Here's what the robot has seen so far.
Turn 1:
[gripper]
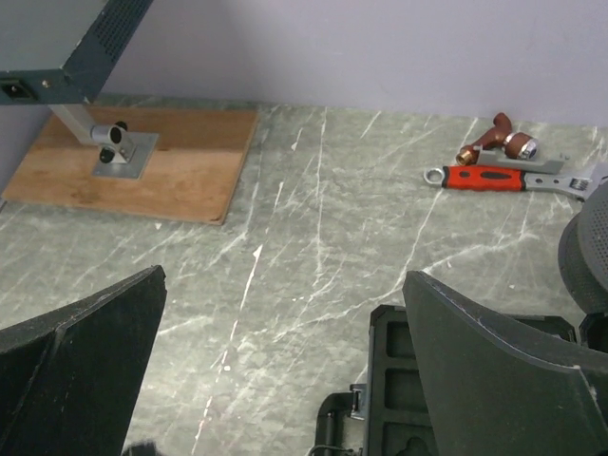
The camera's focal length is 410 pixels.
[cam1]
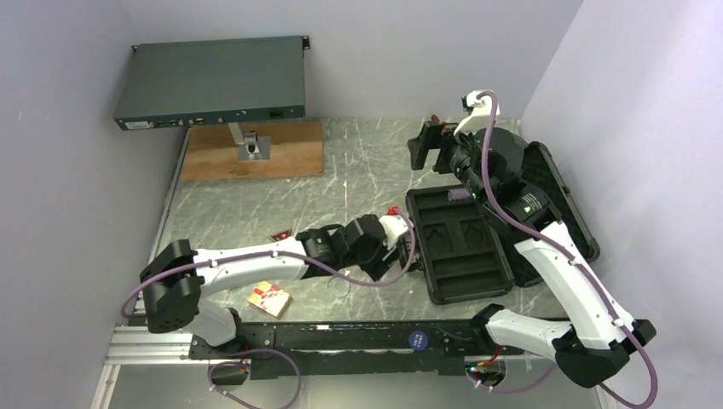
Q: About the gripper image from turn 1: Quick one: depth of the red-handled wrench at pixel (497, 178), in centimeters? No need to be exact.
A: 57cm
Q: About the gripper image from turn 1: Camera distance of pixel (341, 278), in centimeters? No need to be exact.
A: 55cm
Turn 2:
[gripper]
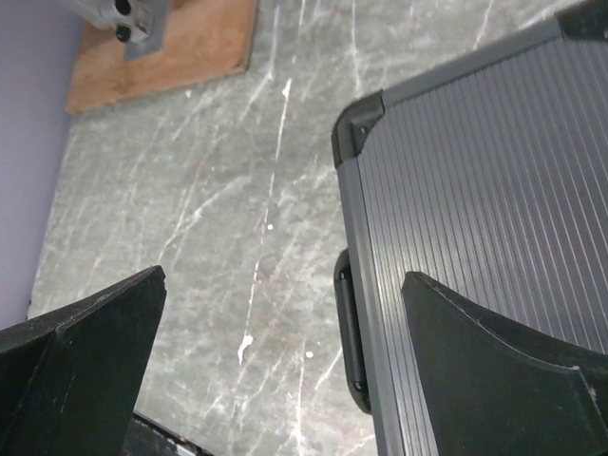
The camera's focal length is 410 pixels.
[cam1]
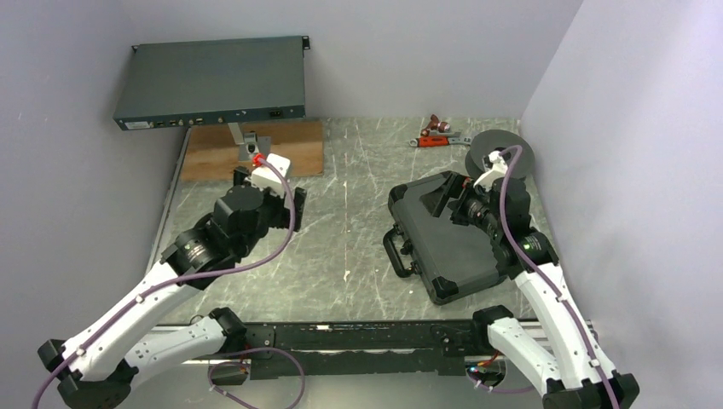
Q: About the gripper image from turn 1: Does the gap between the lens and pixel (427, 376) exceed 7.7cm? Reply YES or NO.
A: YES
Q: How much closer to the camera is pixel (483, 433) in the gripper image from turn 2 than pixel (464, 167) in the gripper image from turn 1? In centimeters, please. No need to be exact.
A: 50cm
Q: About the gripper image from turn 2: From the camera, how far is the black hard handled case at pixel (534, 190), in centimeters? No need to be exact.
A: 24cm
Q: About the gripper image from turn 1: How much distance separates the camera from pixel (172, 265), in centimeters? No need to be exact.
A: 61cm
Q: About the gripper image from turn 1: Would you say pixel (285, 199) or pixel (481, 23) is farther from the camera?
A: pixel (285, 199)
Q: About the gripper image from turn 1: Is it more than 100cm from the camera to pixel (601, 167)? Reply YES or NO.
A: NO
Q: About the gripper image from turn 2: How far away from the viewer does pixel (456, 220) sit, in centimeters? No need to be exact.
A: 25cm
